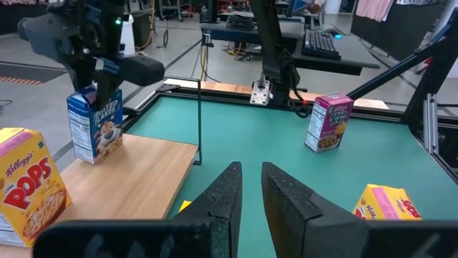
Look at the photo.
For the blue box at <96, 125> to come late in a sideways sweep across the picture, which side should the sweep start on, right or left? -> right
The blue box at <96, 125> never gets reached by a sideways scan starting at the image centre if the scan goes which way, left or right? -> right
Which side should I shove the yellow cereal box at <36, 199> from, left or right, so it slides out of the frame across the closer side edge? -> right
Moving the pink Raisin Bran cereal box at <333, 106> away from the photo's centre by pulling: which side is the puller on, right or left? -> right
